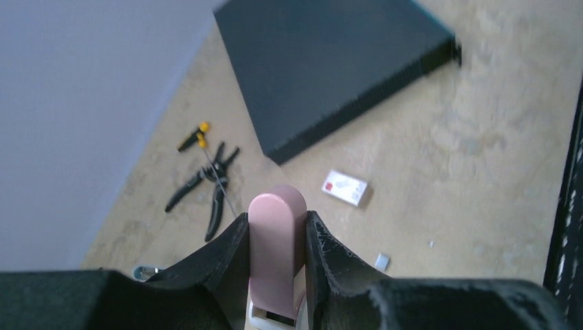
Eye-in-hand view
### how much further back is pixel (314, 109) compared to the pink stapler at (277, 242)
11.4 inches

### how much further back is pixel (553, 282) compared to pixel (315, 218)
5.2 inches

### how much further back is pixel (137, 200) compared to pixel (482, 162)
10.2 inches

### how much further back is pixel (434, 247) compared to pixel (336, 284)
10.1 inches

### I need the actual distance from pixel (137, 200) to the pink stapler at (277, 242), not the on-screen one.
22.0 inches

